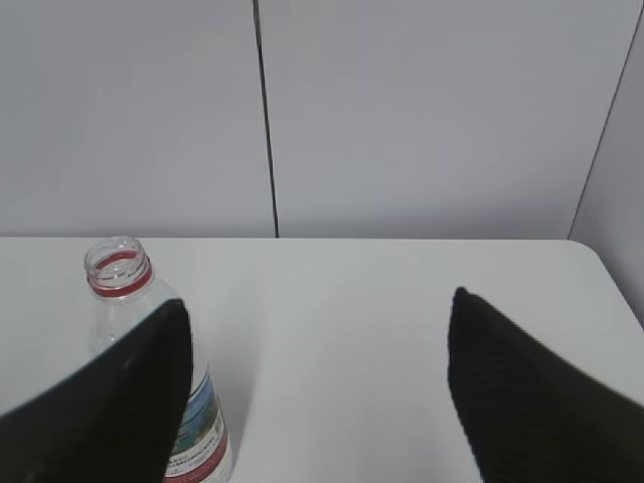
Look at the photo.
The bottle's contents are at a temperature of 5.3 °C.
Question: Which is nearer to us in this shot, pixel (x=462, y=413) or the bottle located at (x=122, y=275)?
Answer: That's pixel (x=462, y=413).

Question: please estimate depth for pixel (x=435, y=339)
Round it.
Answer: I'd estimate 48 centimetres.

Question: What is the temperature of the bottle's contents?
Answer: 5.3 °C

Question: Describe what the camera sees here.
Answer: A clear plastic bottle with a label stands on a plain white surface, on the left side of the view. Behind it are plain grey panels with a dark vertical line between them. Two dark gripper fingers reach in from the bottom of the picture.

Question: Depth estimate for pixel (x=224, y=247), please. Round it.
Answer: It's roughly 61 centimetres from the lens.

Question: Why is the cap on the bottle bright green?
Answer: The cap isn't green; it is whitish with red around its lower edge.

